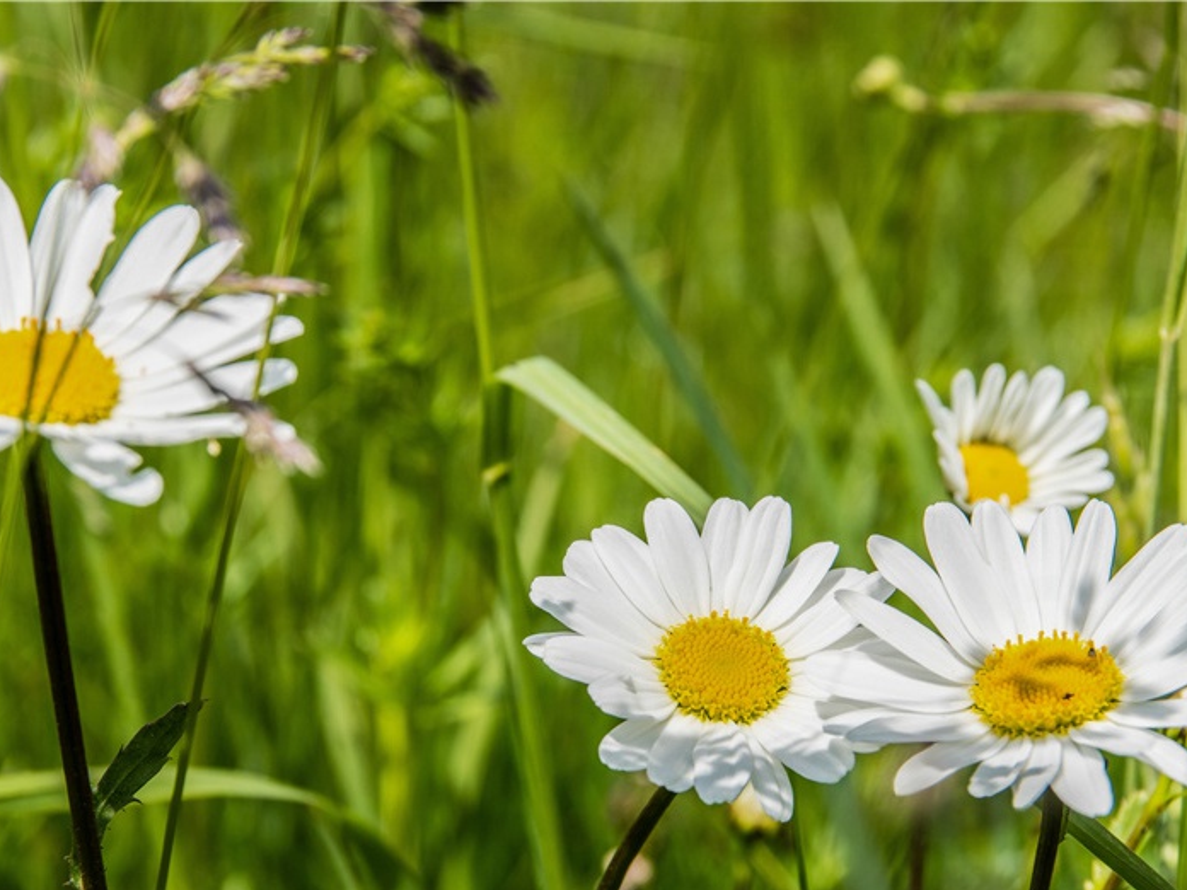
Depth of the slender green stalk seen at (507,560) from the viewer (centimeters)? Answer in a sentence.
The z-distance from the camera to the slender green stalk seen at (507,560) is 30.4 cm.

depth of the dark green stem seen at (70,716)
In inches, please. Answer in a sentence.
From where the picture was taken, the dark green stem seen at (70,716) is about 9.1 in away.

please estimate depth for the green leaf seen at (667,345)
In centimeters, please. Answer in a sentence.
The green leaf seen at (667,345) sits 34.4 cm from the camera.

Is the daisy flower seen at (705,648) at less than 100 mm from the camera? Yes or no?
No.

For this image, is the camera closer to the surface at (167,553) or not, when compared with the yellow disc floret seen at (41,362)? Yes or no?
No.

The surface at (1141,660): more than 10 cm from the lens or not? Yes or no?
Yes.

